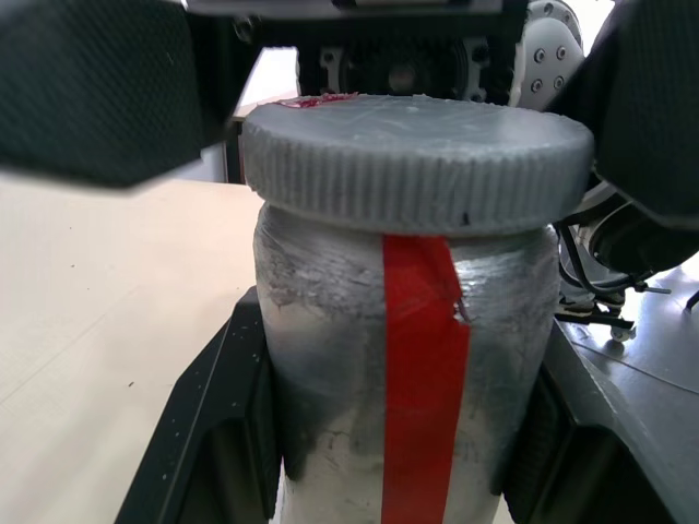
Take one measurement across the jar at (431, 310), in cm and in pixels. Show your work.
Physical size ≈ 4.2 cm
Edge pixels: (262, 310), (554, 310)
Size in the image = 554 - 262 = 292 px
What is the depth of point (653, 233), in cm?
25.3
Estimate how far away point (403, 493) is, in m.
0.065
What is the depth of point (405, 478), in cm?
6.3
